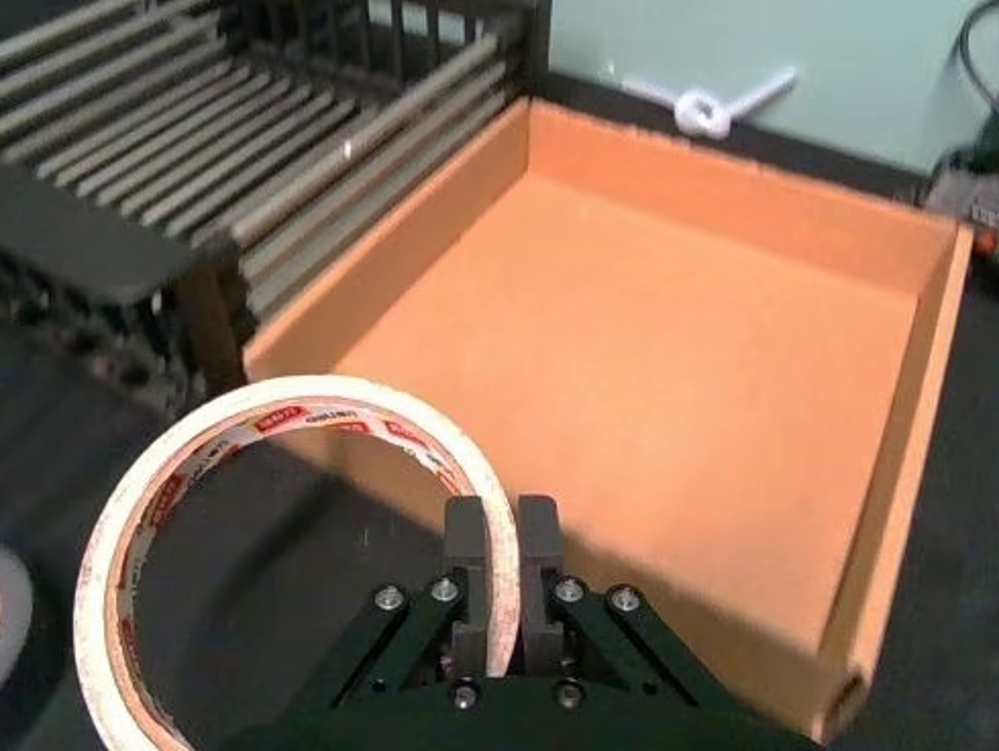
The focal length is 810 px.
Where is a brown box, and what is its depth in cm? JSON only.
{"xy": [681, 341], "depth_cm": 32.0}
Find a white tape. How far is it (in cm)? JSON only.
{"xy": [284, 405], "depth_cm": 19.0}
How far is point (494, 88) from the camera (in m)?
0.378
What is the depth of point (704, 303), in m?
0.336
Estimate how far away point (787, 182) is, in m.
0.340
